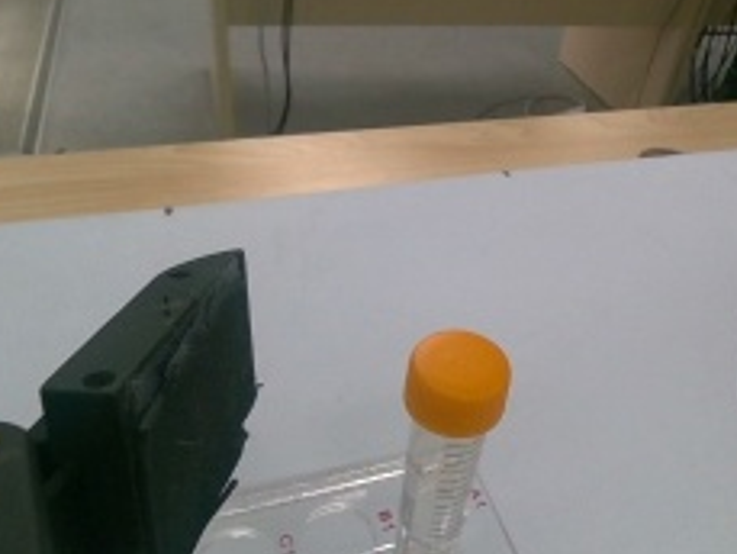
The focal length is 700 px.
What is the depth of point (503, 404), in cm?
14.1
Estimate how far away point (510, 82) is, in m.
2.176
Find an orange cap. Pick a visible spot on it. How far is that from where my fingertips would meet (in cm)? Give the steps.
Where the fingertips would meet: at (489, 296), depth ~ 11.2 cm
Orange cap: at (458, 362), depth ~ 14.2 cm
Ahead = object depth - fingertip depth = 14.2 - 11.2 = 3.0 cm
Right of the fingertips ~ -0.4 cm
Down from the fingertips ~ 1.4 cm
Total distance = sqrt(ahead**2 + right**2 + down**2) = sqrt(3.0**2 + (-0.4)**2 + 1.4**2) = 3.3 cm
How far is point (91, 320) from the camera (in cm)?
30.2
